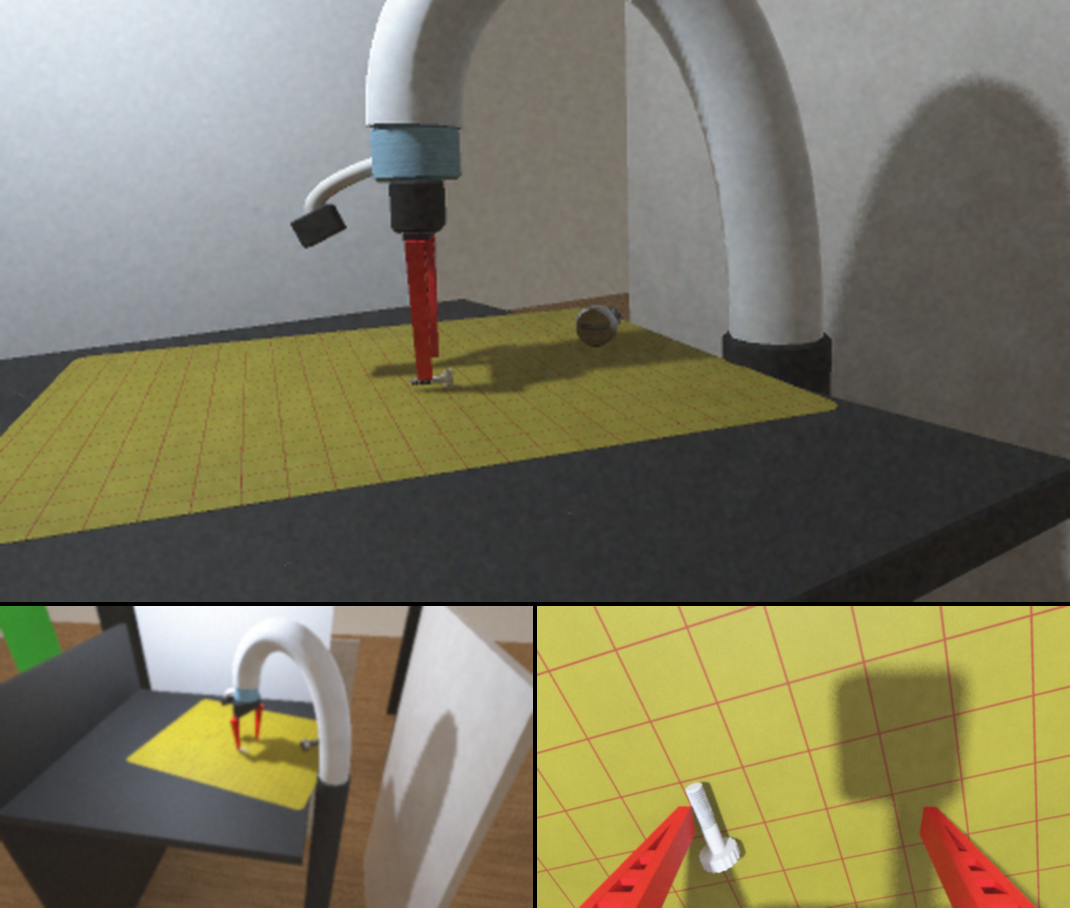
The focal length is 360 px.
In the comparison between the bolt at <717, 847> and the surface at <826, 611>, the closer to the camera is the surface at <826, 611>.
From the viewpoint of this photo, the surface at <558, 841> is 15 cm away.
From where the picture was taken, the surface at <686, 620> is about 11 cm away.
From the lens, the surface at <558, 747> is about 13 cm away.
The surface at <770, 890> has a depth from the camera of 16 cm.
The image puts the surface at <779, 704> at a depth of 12 cm.
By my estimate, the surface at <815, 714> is 12 cm from the camera.
